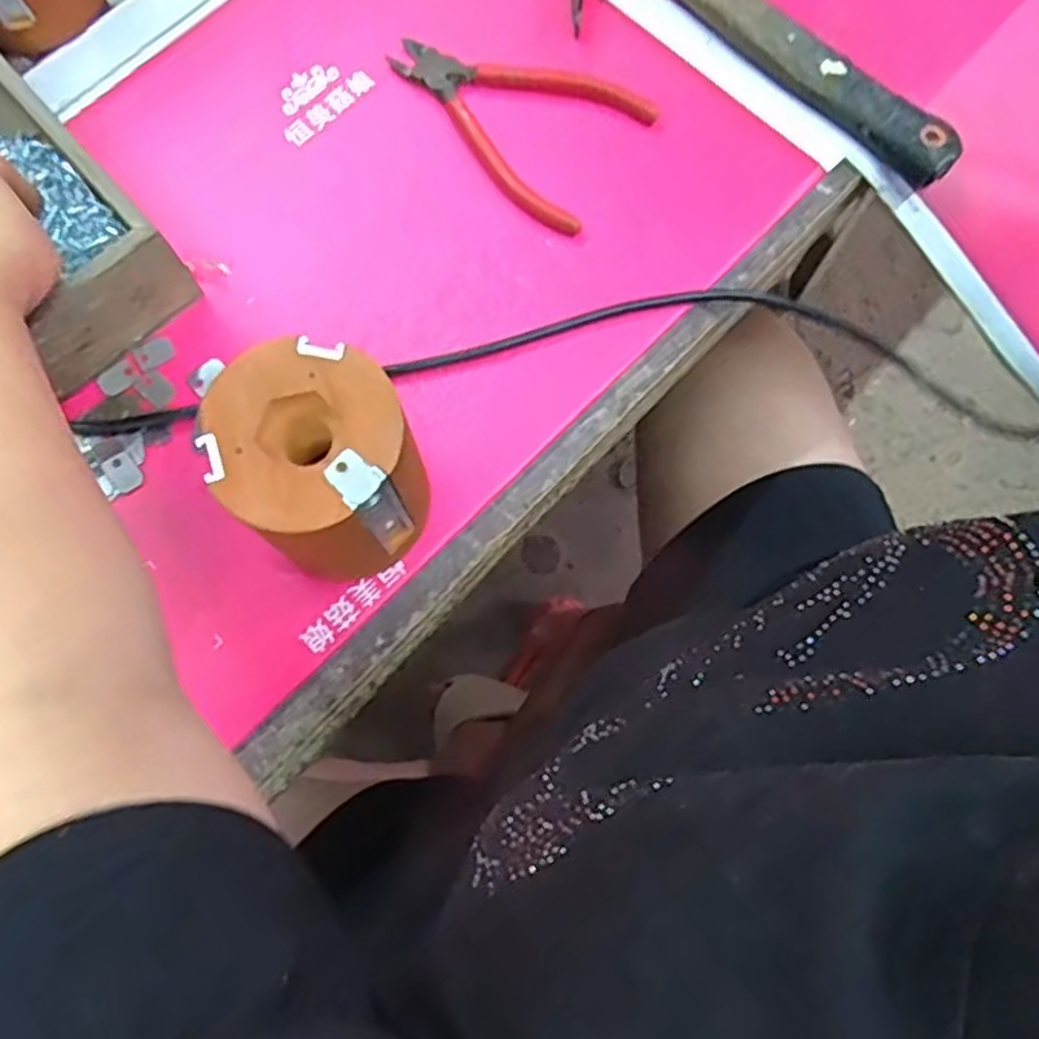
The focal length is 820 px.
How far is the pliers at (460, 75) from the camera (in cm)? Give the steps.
Edges: (388, 58), (657, 119)
Actual size across the view: about 15.3 cm
Size in pixels = sqrt((657 - 388)^2 + (119 - 58)^2) = 276 px
Distance from the camera = focal length * actual size / size in pixels = 820 * 15.3 / 276 = 45.5 cm
